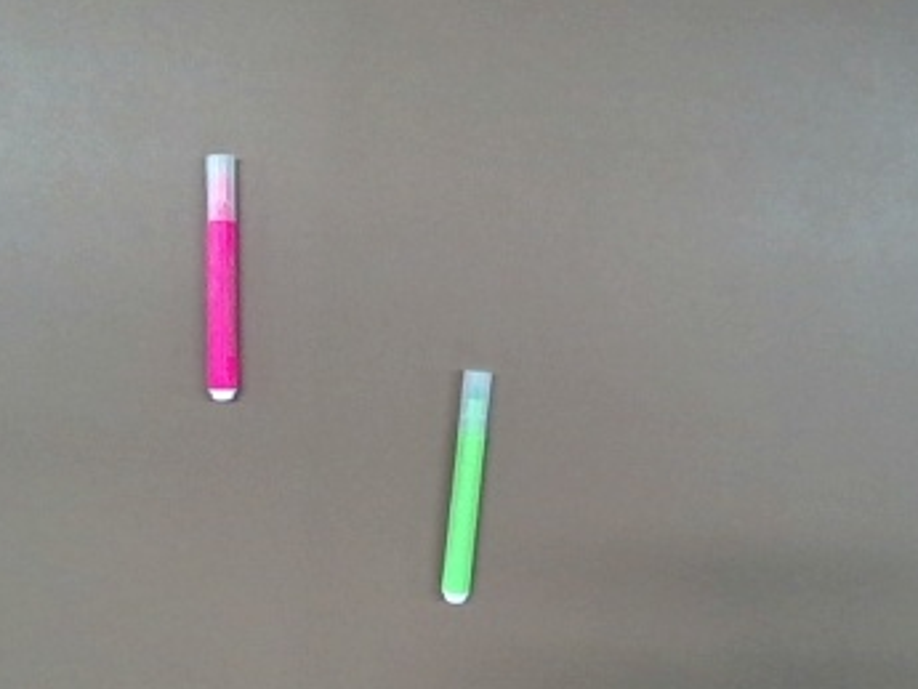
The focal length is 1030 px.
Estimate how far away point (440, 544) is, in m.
0.590
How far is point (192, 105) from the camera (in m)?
0.558
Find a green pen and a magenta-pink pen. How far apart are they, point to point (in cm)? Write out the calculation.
Green pen: at (474, 384), depth ≈ 57.3 cm
Magenta-pink pen: at (222, 166), depth ≈ 55.6 cm
Gap across the image ≈ 18.1 cm
Depth gap = 57.3 − 55.6 = 1.7 cm
Straight-line distance = √(gap across the image² + depth gap²) = √(18.1² + 1.7²) = 18.2 cm
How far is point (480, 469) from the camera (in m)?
0.577
